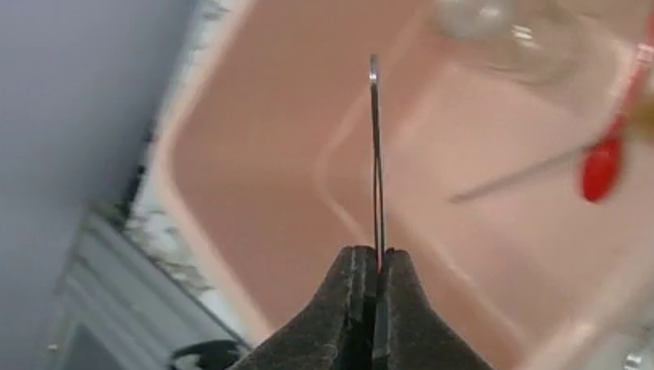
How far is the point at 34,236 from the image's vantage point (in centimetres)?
61.9

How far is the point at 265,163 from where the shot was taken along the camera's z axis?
1.261ft

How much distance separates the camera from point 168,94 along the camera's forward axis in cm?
62.2

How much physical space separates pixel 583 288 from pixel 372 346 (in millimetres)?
287

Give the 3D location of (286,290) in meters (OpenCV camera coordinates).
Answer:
(-0.017, 0.047, 0.320)

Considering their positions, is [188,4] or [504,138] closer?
[504,138]

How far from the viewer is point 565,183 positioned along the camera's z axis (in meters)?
0.360

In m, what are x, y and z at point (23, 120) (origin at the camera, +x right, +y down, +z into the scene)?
(-0.231, -0.050, 0.565)

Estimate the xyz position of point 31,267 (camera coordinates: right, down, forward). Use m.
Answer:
(-0.251, 0.070, 0.633)

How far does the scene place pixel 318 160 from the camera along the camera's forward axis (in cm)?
41.4

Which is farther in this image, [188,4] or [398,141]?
[188,4]

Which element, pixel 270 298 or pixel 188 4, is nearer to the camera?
pixel 270 298

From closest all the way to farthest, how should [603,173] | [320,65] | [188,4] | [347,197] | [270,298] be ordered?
[270,298] → [603,173] → [320,65] → [347,197] → [188,4]

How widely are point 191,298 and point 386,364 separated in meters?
0.486

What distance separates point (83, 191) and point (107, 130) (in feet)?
0.193

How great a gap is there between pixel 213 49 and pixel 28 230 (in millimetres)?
360

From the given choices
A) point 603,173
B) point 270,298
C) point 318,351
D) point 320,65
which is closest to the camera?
point 318,351

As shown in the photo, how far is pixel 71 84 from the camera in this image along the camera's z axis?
0.576 meters

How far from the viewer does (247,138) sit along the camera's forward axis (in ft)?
1.214

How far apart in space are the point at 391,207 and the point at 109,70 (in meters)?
0.292

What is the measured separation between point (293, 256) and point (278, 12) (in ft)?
0.377

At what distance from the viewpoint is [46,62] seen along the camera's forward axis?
21.86 inches

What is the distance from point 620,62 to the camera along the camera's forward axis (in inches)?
13.60
